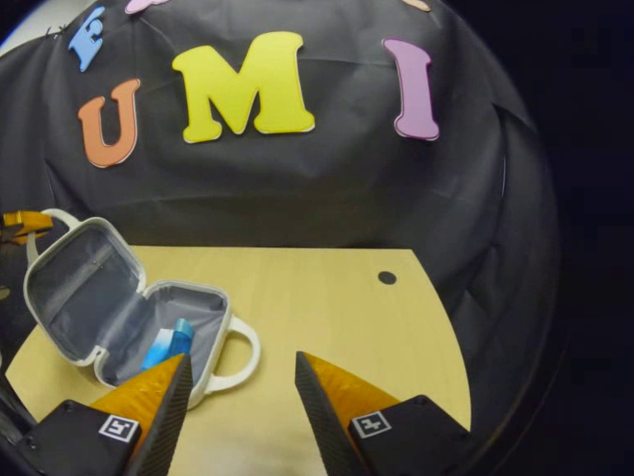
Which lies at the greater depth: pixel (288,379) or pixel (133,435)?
Pixel (288,379)

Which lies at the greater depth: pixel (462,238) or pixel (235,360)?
Pixel (462,238)

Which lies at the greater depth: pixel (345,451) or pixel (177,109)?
Pixel (177,109)

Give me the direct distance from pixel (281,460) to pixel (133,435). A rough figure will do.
38 centimeters

